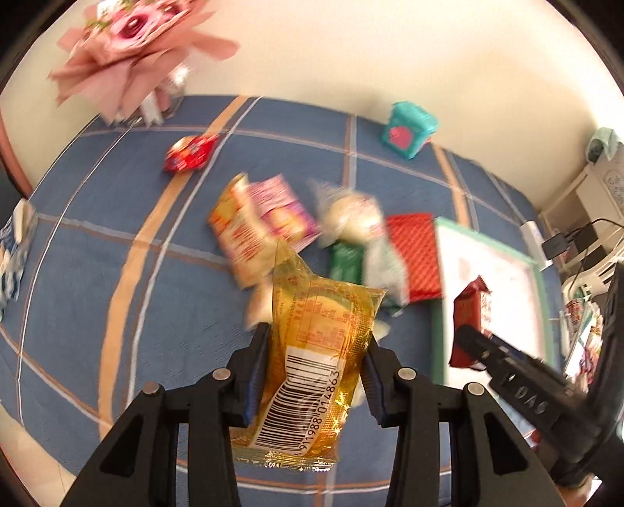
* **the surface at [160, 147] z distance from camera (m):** 0.296
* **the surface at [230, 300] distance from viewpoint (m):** 0.224
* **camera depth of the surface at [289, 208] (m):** 0.243
